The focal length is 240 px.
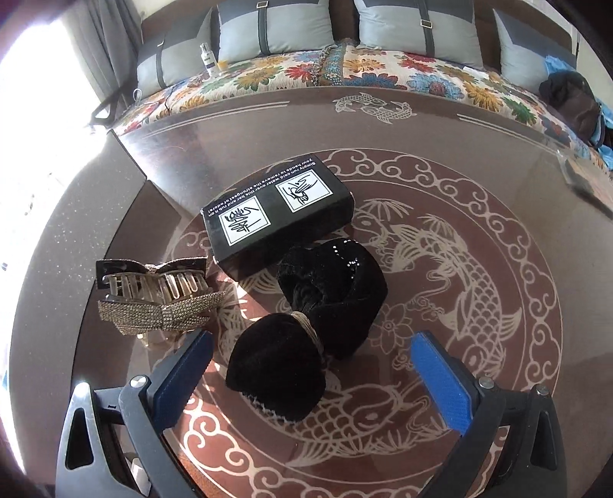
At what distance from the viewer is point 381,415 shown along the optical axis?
11.9 cm

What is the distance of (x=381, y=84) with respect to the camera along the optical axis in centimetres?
47.2

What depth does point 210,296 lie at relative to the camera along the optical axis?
0.15 metres

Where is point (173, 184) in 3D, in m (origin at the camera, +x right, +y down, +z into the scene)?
(-0.171, -0.098, 0.247)

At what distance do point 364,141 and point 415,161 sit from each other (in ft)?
0.20

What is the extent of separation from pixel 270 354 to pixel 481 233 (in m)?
0.19

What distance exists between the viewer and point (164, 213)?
0.23m

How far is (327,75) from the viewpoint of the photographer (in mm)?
504

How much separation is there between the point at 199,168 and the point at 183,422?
270mm

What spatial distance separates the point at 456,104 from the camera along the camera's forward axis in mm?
264

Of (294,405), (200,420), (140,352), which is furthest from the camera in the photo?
(140,352)

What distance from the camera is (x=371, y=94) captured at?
0.29 meters

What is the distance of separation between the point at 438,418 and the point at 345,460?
0.07 m

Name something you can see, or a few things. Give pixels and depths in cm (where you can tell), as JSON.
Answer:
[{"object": "table", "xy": [498, 161], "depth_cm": 19.8}, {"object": "black box", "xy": [276, 211], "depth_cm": 15.4}, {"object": "black velvet hair bow", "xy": [306, 337], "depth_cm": 10.9}, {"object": "small bottle", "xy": [207, 57]}, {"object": "dark bag", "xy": [571, 100]}]

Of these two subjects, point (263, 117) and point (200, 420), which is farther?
point (263, 117)

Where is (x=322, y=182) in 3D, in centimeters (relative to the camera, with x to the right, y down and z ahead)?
(0.9, -5.7, 16.1)

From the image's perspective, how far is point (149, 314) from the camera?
0.11 m

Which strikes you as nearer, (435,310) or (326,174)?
(435,310)
